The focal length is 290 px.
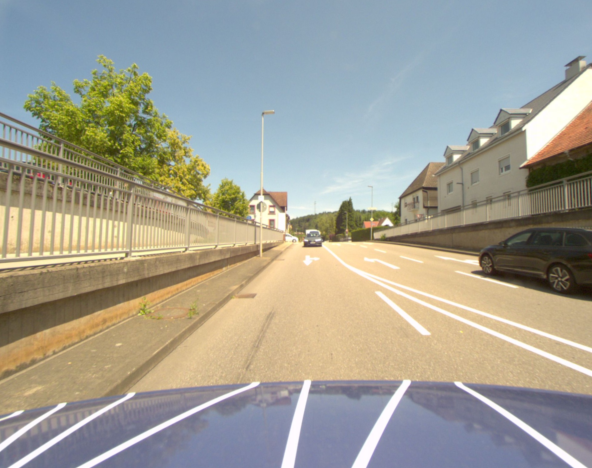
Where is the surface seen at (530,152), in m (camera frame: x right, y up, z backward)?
(17.09, 5.91, -20.70)

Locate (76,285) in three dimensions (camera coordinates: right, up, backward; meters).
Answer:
(-2.68, -0.63, -3.70)

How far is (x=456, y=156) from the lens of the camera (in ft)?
102

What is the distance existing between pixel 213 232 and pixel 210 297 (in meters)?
2.97

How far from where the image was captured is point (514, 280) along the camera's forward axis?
7.70m

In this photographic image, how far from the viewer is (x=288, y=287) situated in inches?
343

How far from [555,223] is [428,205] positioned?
90.0ft

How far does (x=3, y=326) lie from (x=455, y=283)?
30.3 ft

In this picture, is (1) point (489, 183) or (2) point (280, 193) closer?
(1) point (489, 183)

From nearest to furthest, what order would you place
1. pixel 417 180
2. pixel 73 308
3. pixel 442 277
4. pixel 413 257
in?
pixel 73 308
pixel 442 277
pixel 413 257
pixel 417 180

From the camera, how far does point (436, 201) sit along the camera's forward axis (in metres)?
37.5

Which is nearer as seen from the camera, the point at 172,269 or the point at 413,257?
the point at 172,269

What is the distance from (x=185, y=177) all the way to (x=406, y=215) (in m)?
32.4

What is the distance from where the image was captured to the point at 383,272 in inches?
436

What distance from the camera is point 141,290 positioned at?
5.32m

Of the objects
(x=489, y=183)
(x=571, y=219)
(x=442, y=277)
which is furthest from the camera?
(x=489, y=183)

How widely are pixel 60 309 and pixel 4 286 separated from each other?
1.87 ft

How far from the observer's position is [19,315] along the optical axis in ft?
9.87

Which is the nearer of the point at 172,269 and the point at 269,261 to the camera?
the point at 172,269

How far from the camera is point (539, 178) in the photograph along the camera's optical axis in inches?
765

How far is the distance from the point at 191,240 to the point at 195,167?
2139 cm

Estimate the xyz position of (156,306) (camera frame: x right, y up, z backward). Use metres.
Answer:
(-2.66, -1.38, -5.73)

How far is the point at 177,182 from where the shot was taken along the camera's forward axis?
81.5 feet
